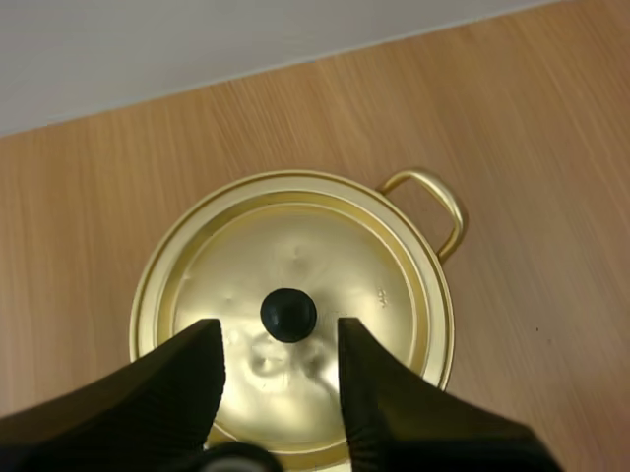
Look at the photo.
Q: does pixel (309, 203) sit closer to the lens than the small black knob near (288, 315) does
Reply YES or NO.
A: NO.
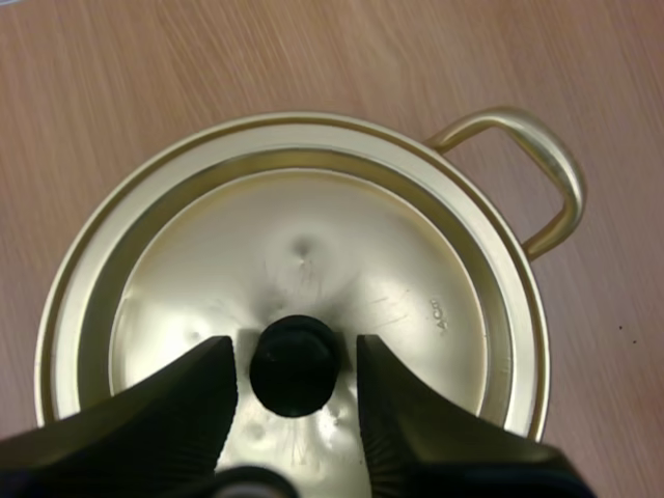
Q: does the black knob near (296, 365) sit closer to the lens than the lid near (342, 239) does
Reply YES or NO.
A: YES.
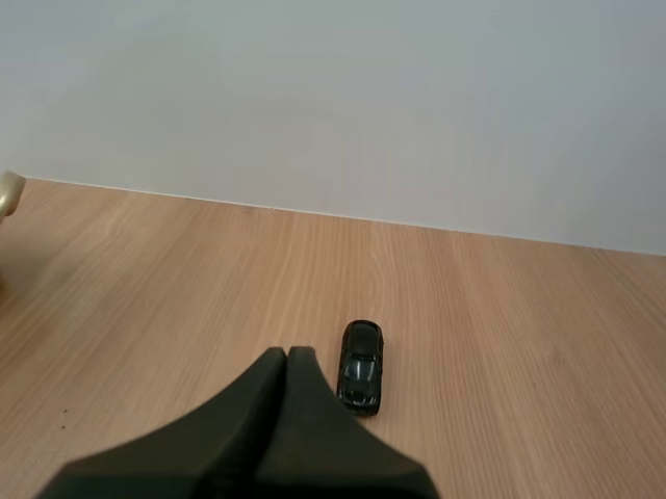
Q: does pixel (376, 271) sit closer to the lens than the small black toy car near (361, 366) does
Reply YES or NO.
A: NO.
